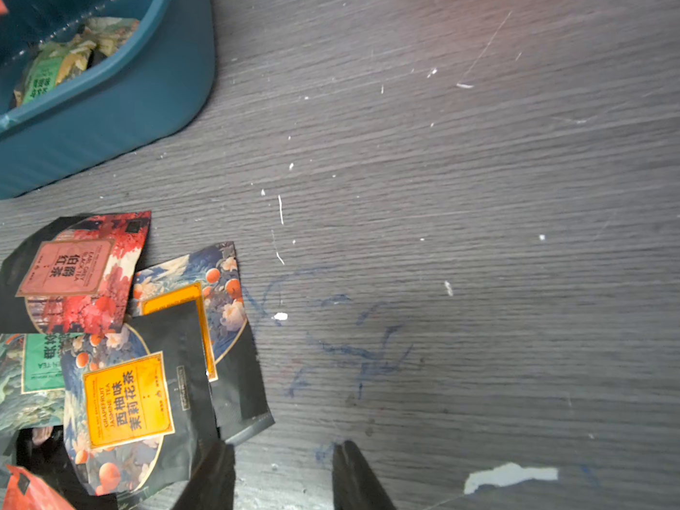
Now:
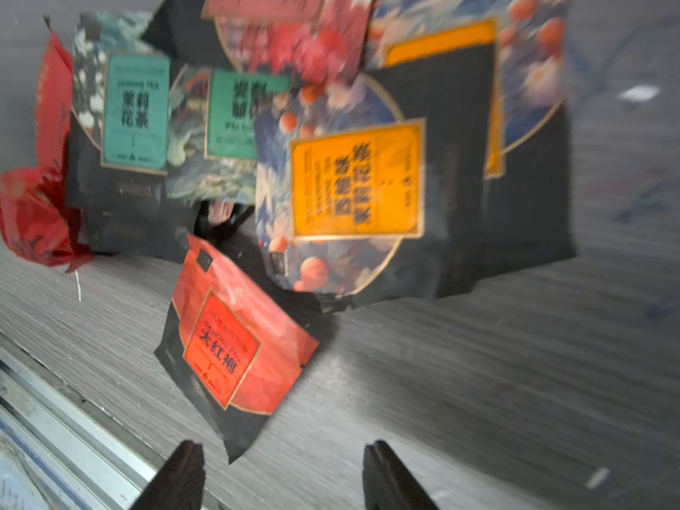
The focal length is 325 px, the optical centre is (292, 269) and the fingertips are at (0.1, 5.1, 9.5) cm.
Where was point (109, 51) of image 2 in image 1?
out of view
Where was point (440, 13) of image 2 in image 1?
[171, 279]
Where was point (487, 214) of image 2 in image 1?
[215, 405]
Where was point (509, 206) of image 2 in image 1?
[227, 397]
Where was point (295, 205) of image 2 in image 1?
[89, 422]
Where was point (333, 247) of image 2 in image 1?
[120, 451]
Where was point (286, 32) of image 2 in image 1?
[74, 302]
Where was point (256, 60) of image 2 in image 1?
[53, 323]
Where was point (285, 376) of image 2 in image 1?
out of view
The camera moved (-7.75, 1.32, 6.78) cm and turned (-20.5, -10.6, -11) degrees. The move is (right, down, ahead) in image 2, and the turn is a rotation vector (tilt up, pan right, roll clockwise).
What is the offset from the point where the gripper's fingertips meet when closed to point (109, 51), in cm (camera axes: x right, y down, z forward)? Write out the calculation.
In image 1: out of view, so can't triangulate
Depth by eye ≈ 15.1 cm
Right of the camera ≈ -8.5 cm
Down from the camera ≈ -9.5 cm
From the fingertips = (right, down, depth) - fingertips = (-8.5, -9.5, 15.1) - (0.1, 5.1, 9.5) = (-8.6, -14.6, 5.6) cm
Between the fingers? no
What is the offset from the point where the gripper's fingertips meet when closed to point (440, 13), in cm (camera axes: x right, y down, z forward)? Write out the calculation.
In image 1: (171, 279)
Lens distortion: small
Without the rotation = (171, 279) rotated by (20.5, 10.6, 11) degrees = (242, 143)
Shift in x = 242 - 440 = -198 px
Pixels from centre = 242 - 292 = -50 px
Depth = (focal length × move right - pixels from centre × move ahead) / shift = (325 × (-7.75) - (-50) × 6.78) / (-198) = (-2518.75 - (-339)) / (-198) = -2179.75 / (-198) = 11.0 cm
Right of the camera ≈ 5.0 cm
Down from the camera ≈ -8.1 cm
From the fingertips = (right, down, depth) - fingertips = (5.0, -8.1, 11.0) - (0.1, 5.1, 9.5) = (4.9, -13.2, 1.5) cm
Between the fingers? no
